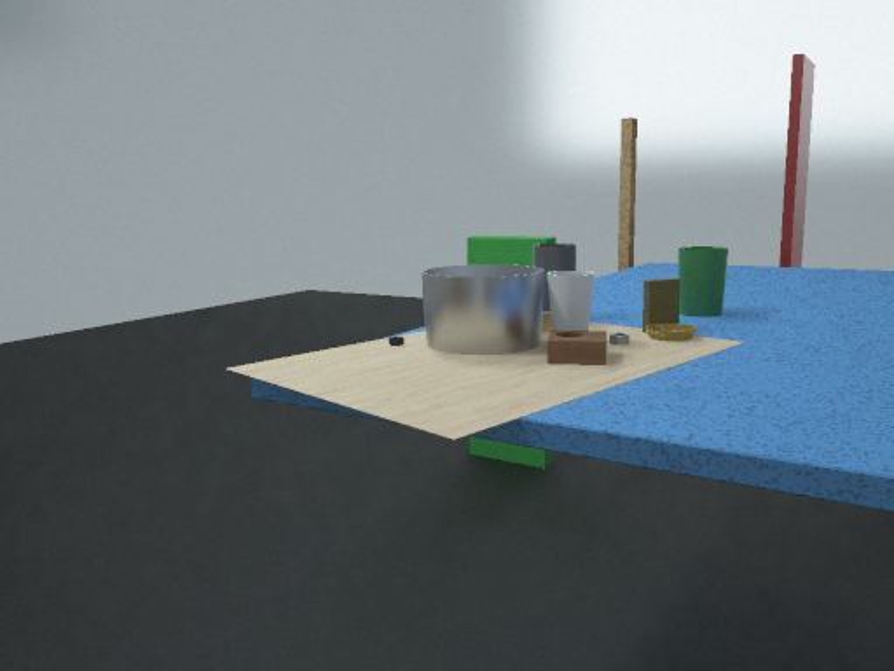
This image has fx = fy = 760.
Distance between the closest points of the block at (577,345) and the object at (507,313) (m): 0.029 m
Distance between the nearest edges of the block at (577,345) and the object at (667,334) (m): 0.118 m
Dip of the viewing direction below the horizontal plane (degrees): 11°
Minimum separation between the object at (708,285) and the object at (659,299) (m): 0.129 m
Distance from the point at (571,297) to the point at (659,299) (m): 0.193 m
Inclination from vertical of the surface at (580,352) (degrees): 0°
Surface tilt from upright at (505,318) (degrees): 3°
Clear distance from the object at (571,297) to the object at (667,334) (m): 0.102 m
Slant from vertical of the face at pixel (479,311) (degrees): 2°
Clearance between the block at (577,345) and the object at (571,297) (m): 0.019 m
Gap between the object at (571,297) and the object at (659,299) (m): 0.123 m
